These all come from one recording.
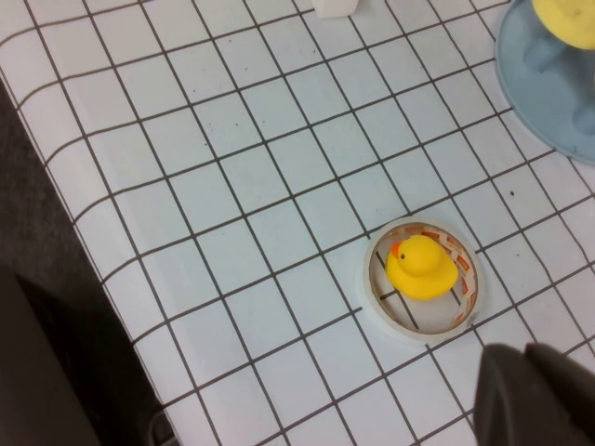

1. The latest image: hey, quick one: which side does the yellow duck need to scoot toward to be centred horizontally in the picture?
Left
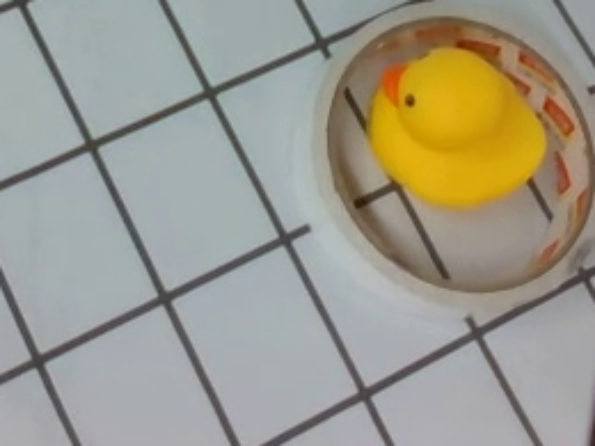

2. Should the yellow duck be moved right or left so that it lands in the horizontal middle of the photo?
Left
